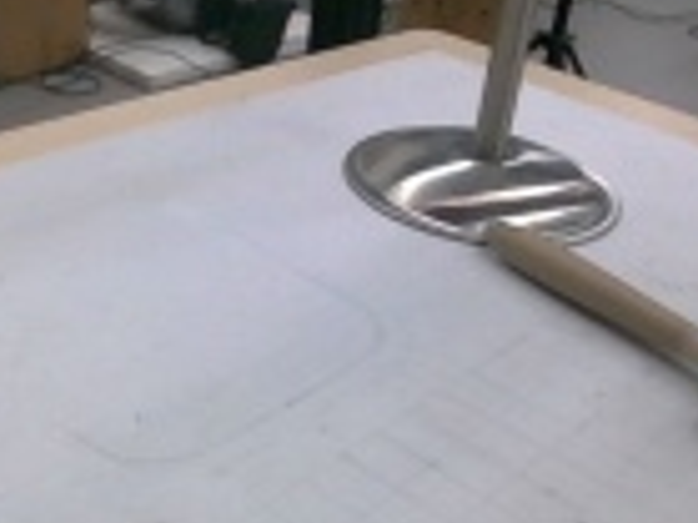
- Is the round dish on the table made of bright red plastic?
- No, it's shiny and silver.
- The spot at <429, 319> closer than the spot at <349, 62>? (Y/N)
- Y
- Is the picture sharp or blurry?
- Blurry and low-resolution.
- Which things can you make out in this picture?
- Shiny silver dish, two beige rods, pale wood-edged tabletop, background clutter.
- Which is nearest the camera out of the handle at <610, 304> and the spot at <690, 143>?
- the handle at <610, 304>
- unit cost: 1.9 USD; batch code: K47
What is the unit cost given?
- The unit cost given is 1.9 USD.
